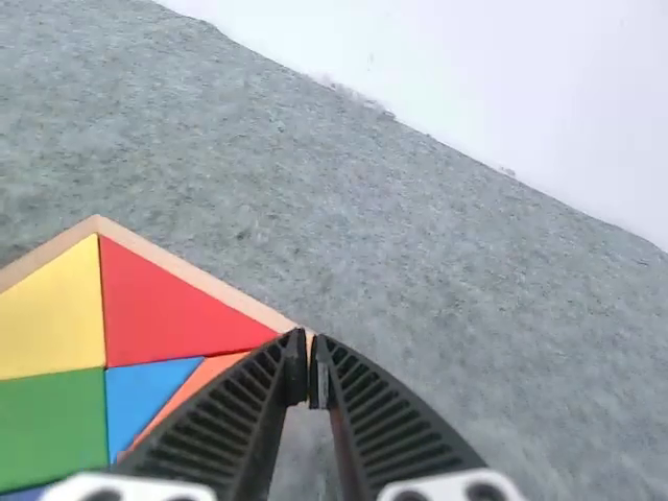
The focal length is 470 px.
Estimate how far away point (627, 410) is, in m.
0.235
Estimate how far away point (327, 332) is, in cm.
21.1
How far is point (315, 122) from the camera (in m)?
0.328
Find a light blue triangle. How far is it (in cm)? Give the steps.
Location: (140, 388)
Edge pixels: (109, 369), (158, 410)
Size in the image = sqrt((158 - 109)^2 + (410 - 369)^2) = 64 px
Physical size: about 2.2 cm
Distance = focal length * physical size / size in the image = 470 * 2.2 / 64 = 16.2 cm
